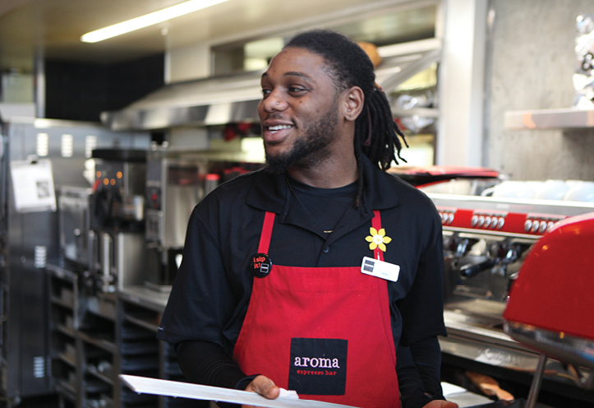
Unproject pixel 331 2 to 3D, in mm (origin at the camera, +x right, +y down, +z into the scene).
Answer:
(201, -1173, 3564)

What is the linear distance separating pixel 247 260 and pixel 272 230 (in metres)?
0.09

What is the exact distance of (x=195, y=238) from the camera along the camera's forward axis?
1387mm

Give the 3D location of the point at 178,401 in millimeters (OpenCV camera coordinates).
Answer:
(-573, 957, 2969)

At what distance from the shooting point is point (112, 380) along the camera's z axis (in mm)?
3451

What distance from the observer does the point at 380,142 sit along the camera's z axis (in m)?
1.58

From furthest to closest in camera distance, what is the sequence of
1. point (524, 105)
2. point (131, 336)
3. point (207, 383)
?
point (131, 336)
point (524, 105)
point (207, 383)

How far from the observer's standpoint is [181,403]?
2.98m

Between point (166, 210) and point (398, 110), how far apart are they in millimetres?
1299

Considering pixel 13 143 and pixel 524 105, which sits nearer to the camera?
pixel 524 105

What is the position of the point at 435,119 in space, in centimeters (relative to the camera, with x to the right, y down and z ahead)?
(72, -44, 318)

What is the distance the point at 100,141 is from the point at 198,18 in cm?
168

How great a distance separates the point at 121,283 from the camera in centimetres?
348

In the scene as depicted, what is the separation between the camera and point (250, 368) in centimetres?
135

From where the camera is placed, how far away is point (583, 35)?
2.21 meters

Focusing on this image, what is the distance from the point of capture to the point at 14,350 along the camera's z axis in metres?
4.52

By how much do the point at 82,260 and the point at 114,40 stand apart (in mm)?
2032

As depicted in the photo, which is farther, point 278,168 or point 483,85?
point 483,85

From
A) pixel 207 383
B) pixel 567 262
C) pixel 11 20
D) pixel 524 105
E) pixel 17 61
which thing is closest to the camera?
pixel 567 262

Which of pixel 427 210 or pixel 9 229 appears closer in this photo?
pixel 427 210

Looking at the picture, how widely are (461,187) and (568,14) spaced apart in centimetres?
99

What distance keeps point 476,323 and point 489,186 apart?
59 cm

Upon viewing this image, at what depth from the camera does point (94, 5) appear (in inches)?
149
